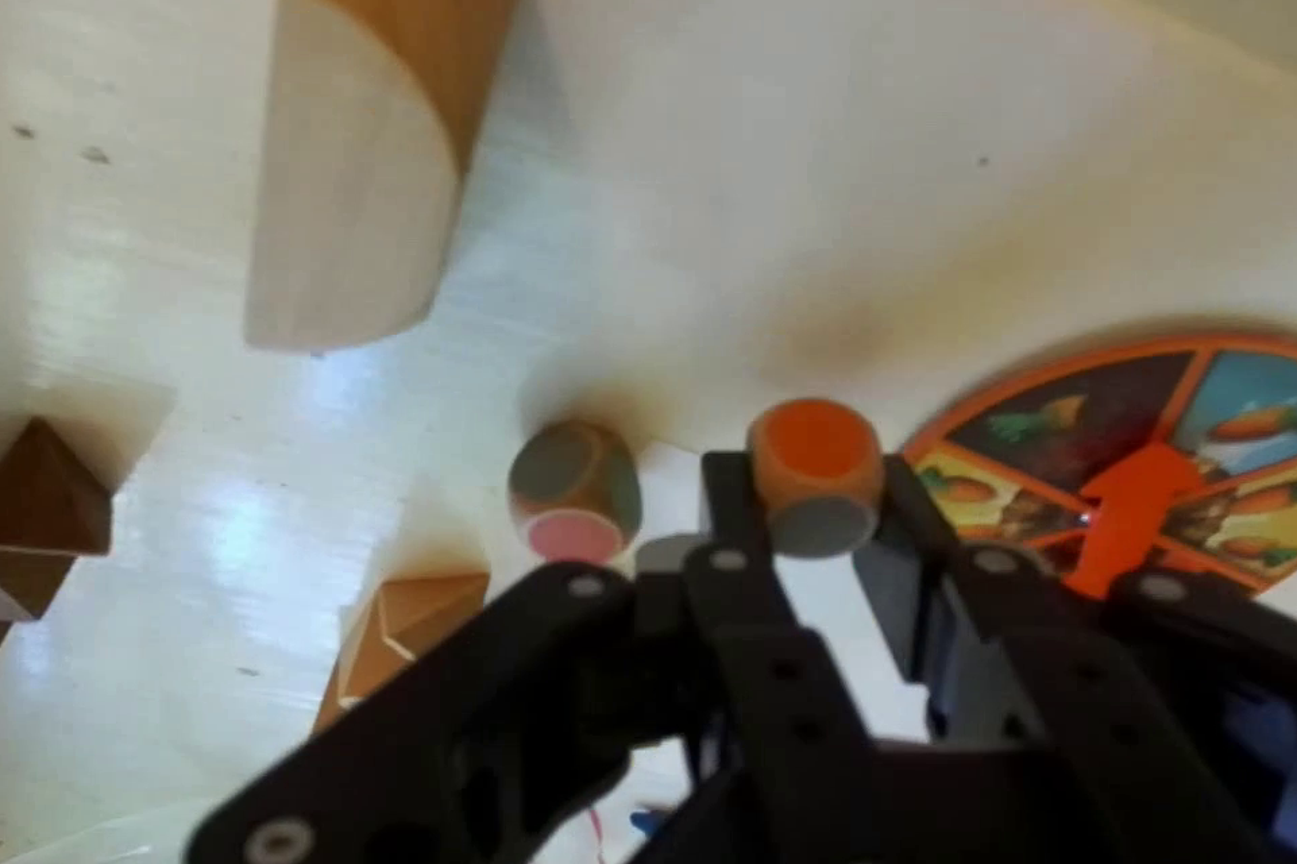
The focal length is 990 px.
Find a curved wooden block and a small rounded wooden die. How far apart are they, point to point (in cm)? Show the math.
Curved wooden block: pixel (358, 181), depth ~ 11.4 cm
Small rounded wooden die: pixel (817, 443), depth ~ 15.0 cm
Difference across the image ~ 6.8 cm
Depth difference = 15.0 - 11.4 = 3.6 cm
Distance = sqrt(difference across the image**2 + depth difference**2) = sqrt(6.8**2 + 3.6**2) = 7.7 cm
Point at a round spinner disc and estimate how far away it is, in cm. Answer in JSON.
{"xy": [1259, 402], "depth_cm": 16.5}
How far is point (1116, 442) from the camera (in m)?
0.170
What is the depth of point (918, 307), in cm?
15.5
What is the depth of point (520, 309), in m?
0.158
